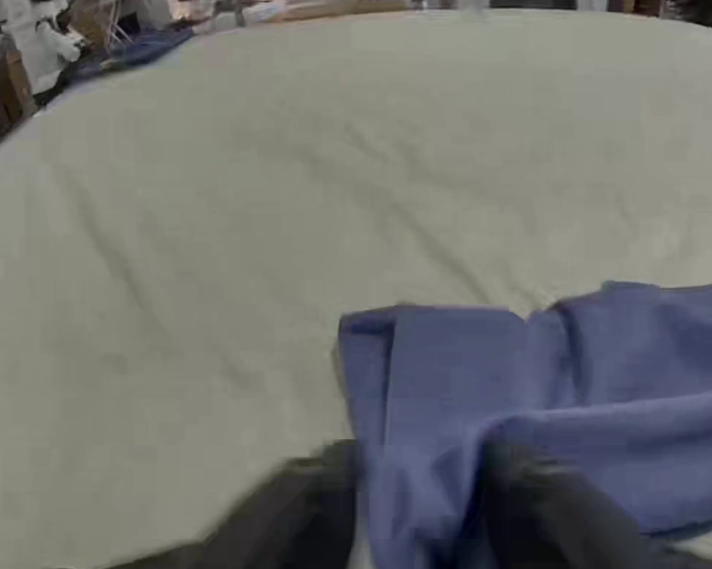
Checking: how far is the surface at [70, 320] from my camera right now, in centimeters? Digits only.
26.7
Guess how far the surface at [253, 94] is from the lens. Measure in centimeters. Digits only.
51.5
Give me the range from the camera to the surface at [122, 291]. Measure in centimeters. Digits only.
28.0
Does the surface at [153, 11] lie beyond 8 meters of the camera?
no
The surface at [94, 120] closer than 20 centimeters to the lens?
no
